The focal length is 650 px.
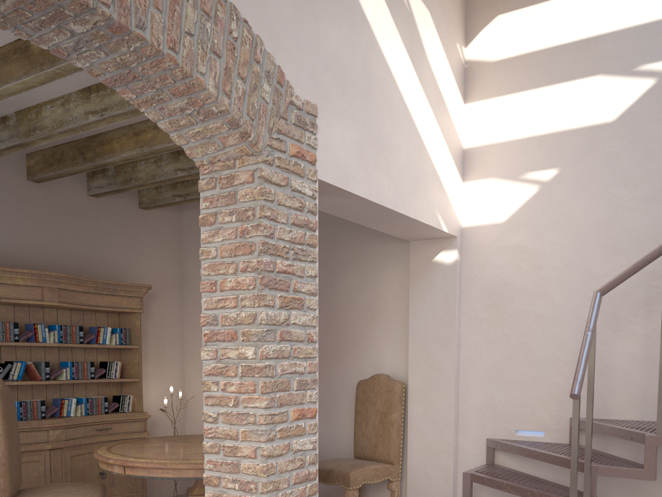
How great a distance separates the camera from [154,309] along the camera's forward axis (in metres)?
6.22

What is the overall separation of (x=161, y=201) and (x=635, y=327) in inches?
159

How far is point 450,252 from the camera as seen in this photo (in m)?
4.95

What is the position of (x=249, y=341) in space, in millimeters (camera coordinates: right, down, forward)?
(-376, 418, 3014)

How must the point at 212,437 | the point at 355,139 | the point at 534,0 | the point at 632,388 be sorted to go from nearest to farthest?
the point at 212,437, the point at 355,139, the point at 632,388, the point at 534,0

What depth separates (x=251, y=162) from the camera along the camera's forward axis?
3.13m

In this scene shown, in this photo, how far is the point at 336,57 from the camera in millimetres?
3715

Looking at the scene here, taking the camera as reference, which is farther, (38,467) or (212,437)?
(38,467)

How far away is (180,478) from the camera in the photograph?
3.65m

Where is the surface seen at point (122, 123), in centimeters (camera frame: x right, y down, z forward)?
(-138, -79, 473)

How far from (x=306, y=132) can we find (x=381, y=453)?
103 inches

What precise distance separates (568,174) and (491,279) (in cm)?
85

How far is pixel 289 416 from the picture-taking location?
10.1 ft

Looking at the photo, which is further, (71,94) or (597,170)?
(597,170)

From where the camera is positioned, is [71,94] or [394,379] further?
[394,379]

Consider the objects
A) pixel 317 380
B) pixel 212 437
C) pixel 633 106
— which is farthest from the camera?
pixel 633 106

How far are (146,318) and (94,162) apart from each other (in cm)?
171

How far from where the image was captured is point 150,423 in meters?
5.98

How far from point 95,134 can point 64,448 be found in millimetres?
2306

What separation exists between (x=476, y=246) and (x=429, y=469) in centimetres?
169

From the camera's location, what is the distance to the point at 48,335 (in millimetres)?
5103

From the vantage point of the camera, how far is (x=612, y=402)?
13.9 feet

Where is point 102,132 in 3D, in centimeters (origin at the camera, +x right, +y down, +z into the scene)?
(-157, -76, 491)
